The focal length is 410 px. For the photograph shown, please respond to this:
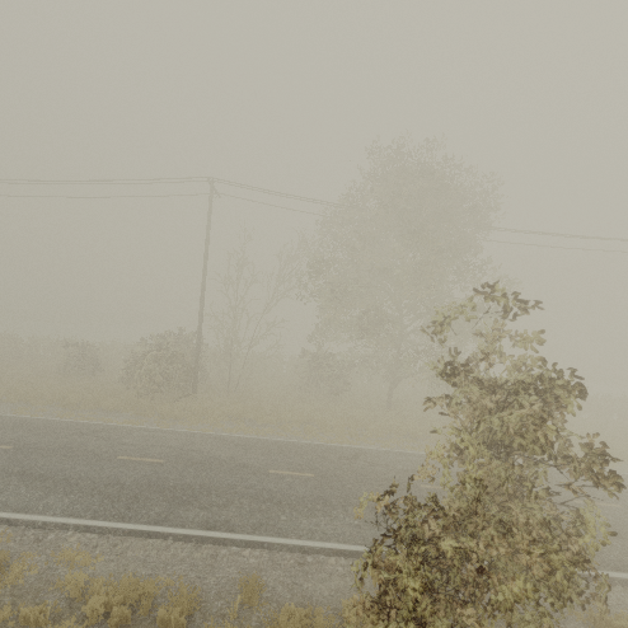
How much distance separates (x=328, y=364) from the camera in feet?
80.9

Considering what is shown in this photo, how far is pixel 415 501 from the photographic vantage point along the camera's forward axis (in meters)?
5.63

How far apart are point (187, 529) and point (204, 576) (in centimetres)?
162

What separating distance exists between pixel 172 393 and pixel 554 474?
19.4 m

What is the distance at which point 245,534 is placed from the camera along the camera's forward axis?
31.6 ft

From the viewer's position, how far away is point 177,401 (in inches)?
869

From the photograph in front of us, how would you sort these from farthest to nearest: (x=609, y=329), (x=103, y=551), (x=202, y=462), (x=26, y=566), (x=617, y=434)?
(x=609, y=329) → (x=617, y=434) → (x=202, y=462) → (x=103, y=551) → (x=26, y=566)

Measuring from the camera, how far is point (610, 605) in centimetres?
810

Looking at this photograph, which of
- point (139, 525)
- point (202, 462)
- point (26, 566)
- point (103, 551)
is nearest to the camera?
point (26, 566)

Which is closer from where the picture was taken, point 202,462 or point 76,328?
point 202,462

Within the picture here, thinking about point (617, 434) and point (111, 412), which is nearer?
point (111, 412)

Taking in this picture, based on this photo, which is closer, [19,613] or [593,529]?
[593,529]

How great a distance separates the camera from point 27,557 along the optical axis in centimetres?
848

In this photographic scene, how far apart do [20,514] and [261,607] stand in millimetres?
6552

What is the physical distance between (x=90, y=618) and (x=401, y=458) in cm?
1123

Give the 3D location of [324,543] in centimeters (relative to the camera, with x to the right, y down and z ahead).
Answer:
(27, 555, 947)

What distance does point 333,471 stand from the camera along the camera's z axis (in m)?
13.6

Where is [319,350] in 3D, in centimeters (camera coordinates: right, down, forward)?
(42, 246, 2630)

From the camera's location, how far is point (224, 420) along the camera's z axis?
19141 mm

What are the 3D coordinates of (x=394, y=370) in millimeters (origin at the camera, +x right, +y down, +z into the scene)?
(4769, 3408, 23483)

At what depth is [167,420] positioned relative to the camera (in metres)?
18.7
